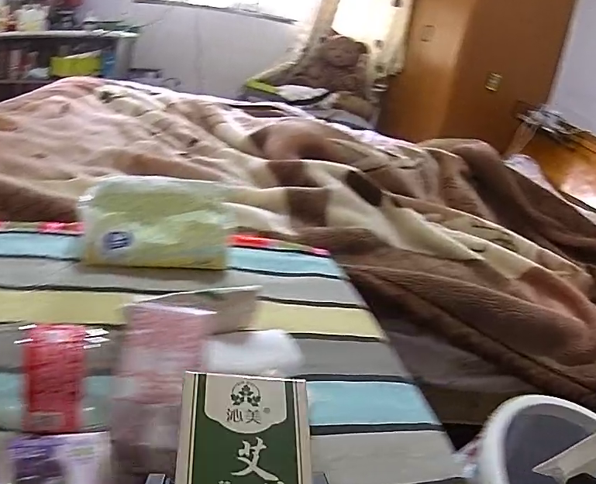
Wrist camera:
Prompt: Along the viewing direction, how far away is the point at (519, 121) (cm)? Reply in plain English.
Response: Relative to the camera, the point at (519, 121) sits at a depth of 204.0 centimetres.

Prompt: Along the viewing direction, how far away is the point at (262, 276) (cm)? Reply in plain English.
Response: Relative to the camera, the point at (262, 276) sits at a depth of 45.5 centimetres.

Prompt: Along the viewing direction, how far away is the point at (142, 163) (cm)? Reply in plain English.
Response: Relative to the camera, the point at (142, 163) sits at a depth of 81.7 centimetres.

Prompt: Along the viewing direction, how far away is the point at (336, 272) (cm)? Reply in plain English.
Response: Relative to the camera, the point at (336, 272) sits at a depth of 50.2 centimetres.

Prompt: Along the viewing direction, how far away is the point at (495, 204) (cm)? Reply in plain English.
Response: Relative to the camera, the point at (495, 204) sits at a depth of 117.0 centimetres.

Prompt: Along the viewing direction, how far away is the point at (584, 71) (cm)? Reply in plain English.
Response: Relative to the camera, the point at (584, 71) sits at a depth of 184.1 centimetres.

